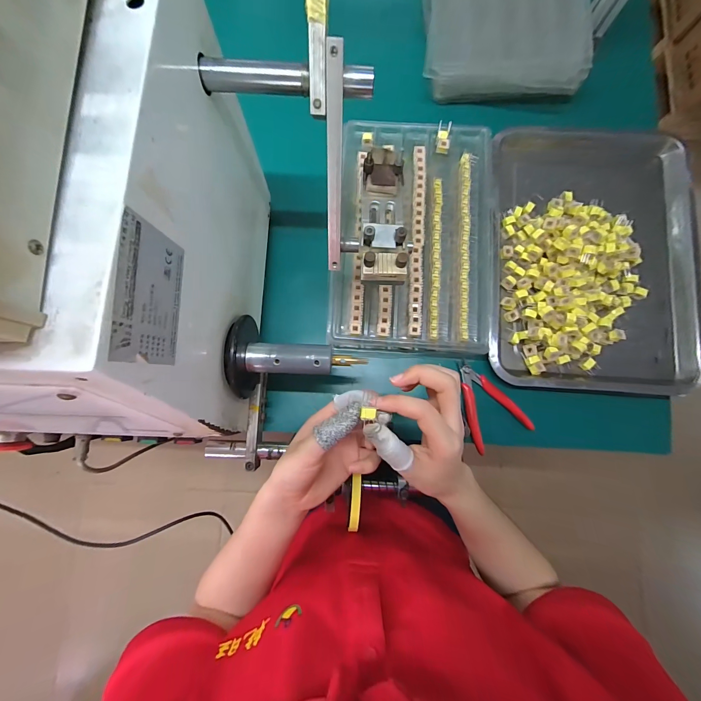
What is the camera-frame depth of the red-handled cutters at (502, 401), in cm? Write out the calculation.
Edge pixels: (460, 368), (533, 430)
Real span across the view ~ 13.3 cm
Apparent span = sqrt((533 - 460)**2 + (430 - 368)**2) = 96 px
Focal length ~ 310 px
Depth = focal length * real span / apparent span = 310 * 13.3 / 96 = 42.9 cm
